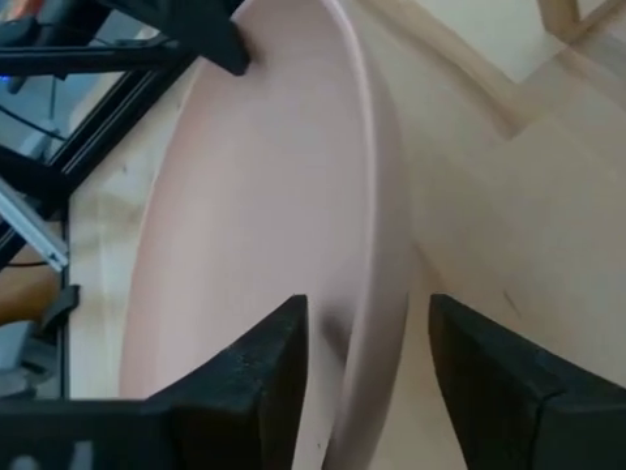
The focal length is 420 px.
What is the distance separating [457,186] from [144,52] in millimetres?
386

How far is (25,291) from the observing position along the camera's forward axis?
37.85 inches

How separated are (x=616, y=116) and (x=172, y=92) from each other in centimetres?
42.9

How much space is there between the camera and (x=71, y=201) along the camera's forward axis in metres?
0.537

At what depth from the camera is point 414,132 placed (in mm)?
260

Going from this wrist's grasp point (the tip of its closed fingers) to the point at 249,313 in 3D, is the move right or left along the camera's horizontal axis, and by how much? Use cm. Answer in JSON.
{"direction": "left", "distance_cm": 3.7}

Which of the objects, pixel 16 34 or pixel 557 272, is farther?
pixel 16 34

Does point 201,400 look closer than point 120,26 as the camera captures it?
Yes

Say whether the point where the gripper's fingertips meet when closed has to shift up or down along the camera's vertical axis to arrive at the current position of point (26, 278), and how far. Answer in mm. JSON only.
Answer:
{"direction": "down", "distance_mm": 80}

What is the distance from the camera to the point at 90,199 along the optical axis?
505mm

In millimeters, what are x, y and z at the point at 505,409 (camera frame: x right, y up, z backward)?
(32, -28, -67)

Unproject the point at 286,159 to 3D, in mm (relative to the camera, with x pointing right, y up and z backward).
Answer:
(-9, 25, -144)

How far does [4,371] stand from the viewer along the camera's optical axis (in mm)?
843

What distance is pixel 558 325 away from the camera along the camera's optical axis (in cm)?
17.5

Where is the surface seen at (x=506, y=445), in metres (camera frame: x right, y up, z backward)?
(0.032, -0.035, -0.067)

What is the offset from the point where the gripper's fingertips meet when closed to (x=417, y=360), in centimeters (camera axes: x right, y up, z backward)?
(3.6, -4.3, -9.7)

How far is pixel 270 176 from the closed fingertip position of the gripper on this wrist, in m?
0.067

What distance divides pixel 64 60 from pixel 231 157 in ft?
1.191

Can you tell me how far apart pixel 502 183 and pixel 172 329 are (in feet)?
0.569

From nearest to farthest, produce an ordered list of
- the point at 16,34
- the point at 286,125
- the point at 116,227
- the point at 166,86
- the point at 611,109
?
the point at 286,125 < the point at 611,109 < the point at 116,227 < the point at 166,86 < the point at 16,34

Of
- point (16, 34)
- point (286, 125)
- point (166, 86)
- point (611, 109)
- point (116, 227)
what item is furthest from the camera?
point (16, 34)

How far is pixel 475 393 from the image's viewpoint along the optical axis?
78mm

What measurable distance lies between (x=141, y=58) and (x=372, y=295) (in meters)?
0.478

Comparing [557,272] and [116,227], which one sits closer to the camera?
[557,272]

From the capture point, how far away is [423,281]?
0.220 meters

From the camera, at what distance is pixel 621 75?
0.644ft

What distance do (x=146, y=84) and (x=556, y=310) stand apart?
1.547ft
